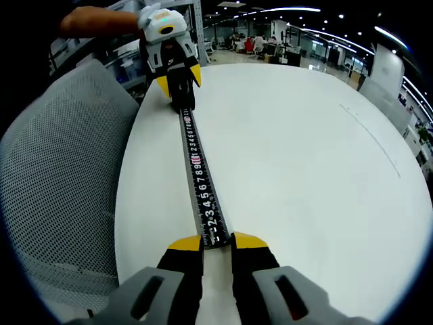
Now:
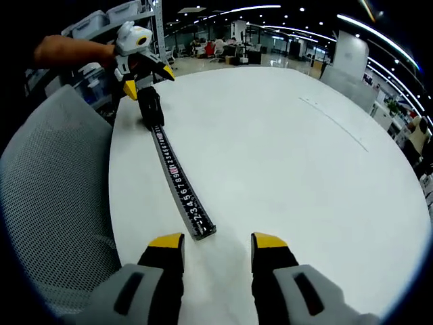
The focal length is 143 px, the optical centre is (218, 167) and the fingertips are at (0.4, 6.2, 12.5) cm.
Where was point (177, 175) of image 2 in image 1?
[199, 166]
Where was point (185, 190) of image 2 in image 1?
[204, 186]
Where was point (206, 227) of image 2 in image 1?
[219, 237]
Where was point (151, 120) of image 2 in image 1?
[180, 102]
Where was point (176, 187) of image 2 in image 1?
[195, 180]
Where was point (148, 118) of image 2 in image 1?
[177, 99]
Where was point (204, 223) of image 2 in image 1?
[219, 232]
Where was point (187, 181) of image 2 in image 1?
[209, 175]
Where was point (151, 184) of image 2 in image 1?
[168, 172]
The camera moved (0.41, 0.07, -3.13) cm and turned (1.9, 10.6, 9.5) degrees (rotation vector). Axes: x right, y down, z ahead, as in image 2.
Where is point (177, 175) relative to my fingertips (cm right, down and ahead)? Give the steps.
Match in image 1: (199, 166)
Lens distortion: small
Corrected for the turn = (199, 166) rotated by (-1.9, -10.6, -9.5) degrees = (172, 176)
Disparity in x = 172 - 177 = -5 px, too small to triangulate
Depth ≈ 19.5 cm
Right of the camera ≈ -5.8 cm
Down from the camera ≈ 1.0 cm
Offset = (right, down, depth) - fingertips = (-5.8, 1.0, 19.5) - (0.4, 6.2, 12.5) = (-6.2, -5.2, 7.0) cm
If I closed now, would that point be between the fingertips? no
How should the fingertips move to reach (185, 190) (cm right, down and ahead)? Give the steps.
Match in image 1: (204, 186)
Lens distortion: small
Corrected for the turn = (204, 186) rotated by (-1.9, -10.6, -9.5) degrees = (180, 196)
Disparity in y = 196 - 190 = 6 px, too small to triangulate
Depth ≈ 17.8 cm
Right of the camera ≈ -4.3 cm
Down from the camera ≈ 2.9 cm
Offset = (right, down, depth) - fingertips = (-4.3, 2.9, 17.8) - (0.4, 6.2, 12.5) = (-4.7, -3.3, 5.3) cm
If I closed now, would that point be between the fingertips? no
